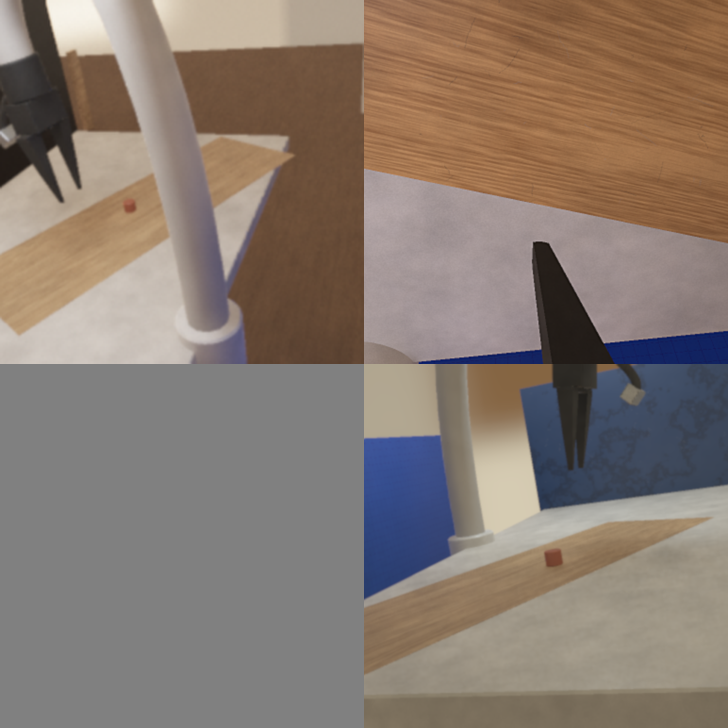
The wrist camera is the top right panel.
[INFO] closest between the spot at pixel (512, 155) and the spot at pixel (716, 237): The spot at pixel (512, 155).
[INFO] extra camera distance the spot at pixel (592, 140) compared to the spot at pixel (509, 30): 0.044 metres.
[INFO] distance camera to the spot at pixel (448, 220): 0.285 metres.
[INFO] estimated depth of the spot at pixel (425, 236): 0.291 metres.
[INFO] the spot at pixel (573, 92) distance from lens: 0.240 metres.
